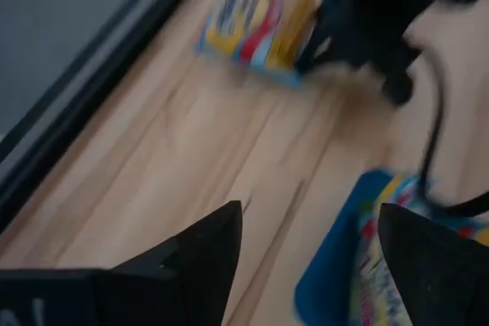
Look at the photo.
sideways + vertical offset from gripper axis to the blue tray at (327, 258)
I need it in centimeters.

Shift 2.5cm to the right and 11.4cm down.

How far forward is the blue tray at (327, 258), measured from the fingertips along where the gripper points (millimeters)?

About 124mm along the axis.

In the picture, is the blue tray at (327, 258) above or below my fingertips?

The blue tray at (327, 258) appears below the fingertips in the picture.

